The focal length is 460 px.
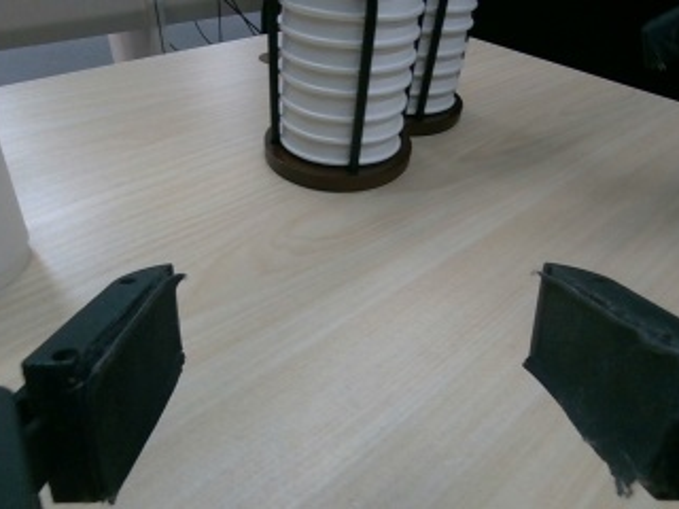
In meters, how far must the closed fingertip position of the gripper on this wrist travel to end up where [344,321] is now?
0.109

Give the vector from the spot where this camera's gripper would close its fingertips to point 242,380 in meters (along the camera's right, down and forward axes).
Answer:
(-0.045, 0.045, 0.077)

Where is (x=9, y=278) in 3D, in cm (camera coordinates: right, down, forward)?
(-16.5, 1.2, 22.1)

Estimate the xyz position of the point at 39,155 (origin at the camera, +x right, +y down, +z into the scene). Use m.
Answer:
(-0.214, -0.071, 0.317)

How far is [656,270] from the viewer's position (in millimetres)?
266

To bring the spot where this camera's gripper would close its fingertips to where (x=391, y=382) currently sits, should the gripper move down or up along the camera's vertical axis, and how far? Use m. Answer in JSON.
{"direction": "down", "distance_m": 0.047}

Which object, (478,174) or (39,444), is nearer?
(39,444)

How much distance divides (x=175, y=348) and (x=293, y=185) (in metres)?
0.224

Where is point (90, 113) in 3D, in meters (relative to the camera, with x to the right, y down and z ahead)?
(-0.208, -0.118, 0.373)

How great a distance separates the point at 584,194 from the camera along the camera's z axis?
324 millimetres

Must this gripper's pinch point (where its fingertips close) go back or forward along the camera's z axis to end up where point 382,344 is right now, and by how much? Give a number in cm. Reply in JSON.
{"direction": "forward", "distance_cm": 9.7}

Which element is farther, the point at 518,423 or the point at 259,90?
the point at 259,90

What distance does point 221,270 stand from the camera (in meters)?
0.240

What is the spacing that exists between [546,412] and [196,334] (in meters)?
0.154

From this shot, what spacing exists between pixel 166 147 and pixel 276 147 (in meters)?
0.088

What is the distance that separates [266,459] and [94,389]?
0.387 ft

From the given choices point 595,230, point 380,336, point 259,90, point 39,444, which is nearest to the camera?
point 39,444

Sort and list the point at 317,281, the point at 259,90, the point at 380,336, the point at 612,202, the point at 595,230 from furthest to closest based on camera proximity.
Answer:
the point at 259,90 → the point at 612,202 → the point at 595,230 → the point at 317,281 → the point at 380,336

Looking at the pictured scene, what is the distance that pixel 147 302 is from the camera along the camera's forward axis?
0.267 feet

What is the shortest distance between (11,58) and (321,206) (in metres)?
2.172

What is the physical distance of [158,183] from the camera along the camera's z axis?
299 millimetres

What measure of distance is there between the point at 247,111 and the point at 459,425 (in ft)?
1.017

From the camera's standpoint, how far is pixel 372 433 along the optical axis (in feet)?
0.584

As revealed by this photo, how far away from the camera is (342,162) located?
0.299 meters

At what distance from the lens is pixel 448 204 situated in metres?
0.302

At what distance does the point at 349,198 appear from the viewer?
0.300 meters

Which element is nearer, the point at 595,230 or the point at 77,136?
the point at 595,230
